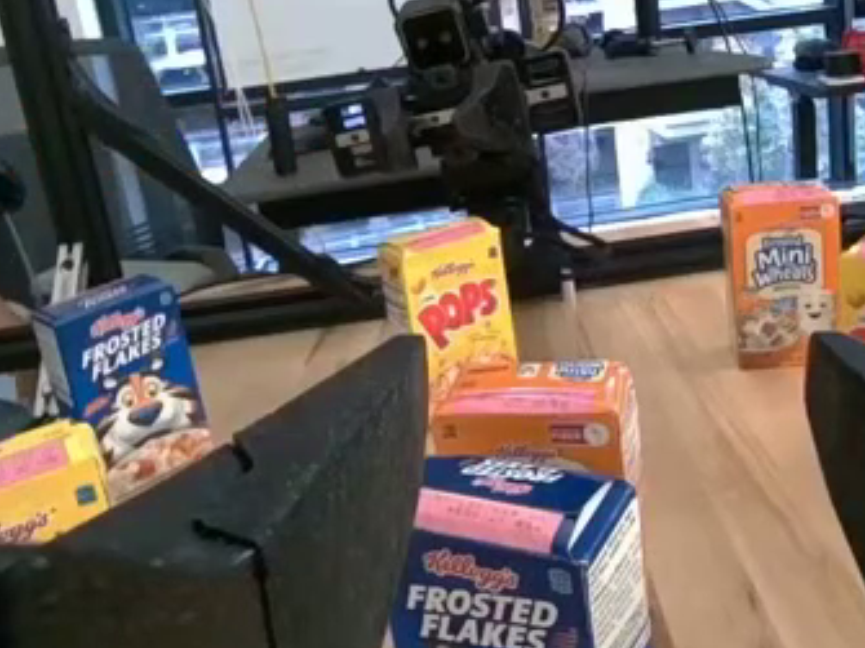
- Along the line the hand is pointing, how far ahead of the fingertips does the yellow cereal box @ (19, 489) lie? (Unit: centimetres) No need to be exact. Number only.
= 15
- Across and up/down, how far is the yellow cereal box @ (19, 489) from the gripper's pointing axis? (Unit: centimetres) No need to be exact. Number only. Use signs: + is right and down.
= (-20, 14)
